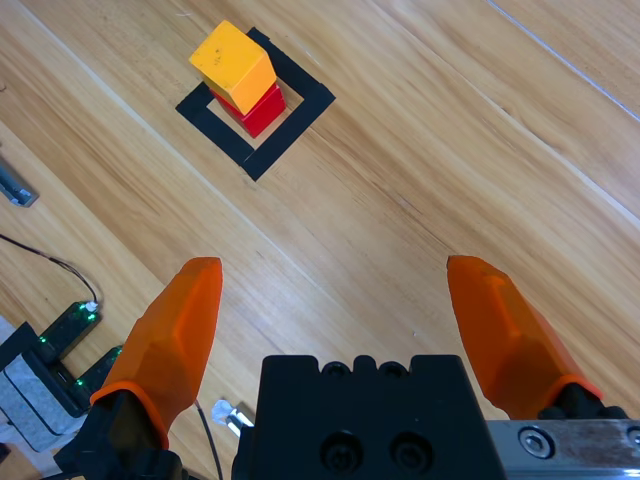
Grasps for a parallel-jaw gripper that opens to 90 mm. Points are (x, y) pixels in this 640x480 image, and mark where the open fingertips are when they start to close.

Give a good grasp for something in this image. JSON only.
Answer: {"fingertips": [[204, 105], [278, 56]]}

